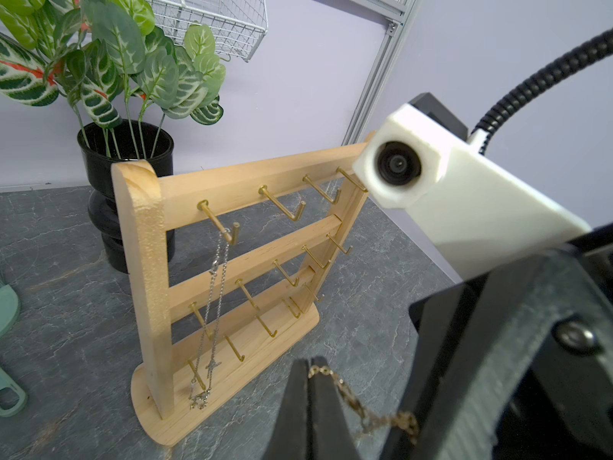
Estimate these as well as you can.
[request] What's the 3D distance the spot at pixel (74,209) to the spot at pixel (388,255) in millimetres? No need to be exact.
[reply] 604
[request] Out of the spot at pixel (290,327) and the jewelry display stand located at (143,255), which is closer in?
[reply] jewelry display stand located at (143,255)
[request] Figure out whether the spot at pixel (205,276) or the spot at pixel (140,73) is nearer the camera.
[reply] spot at pixel (205,276)
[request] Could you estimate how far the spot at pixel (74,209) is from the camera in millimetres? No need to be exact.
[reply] 418
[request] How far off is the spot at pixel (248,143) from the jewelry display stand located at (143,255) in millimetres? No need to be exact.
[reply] 567
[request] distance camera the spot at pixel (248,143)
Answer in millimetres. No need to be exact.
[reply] 644
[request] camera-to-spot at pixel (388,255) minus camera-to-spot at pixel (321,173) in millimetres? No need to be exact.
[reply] 399
